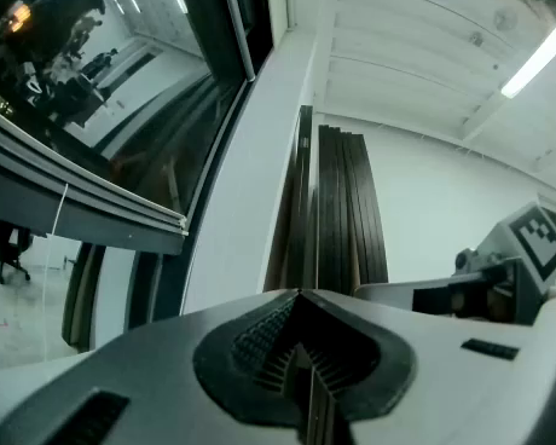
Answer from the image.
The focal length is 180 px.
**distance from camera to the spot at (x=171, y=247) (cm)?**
57.4 cm.

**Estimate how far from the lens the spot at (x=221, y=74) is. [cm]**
Looks like 63.1 cm.

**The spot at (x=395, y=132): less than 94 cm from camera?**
No.

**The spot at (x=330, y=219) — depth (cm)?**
79.2 cm or so.

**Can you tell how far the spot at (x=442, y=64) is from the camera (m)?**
0.914 m, roughly.

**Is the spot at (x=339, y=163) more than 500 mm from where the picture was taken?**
Yes.

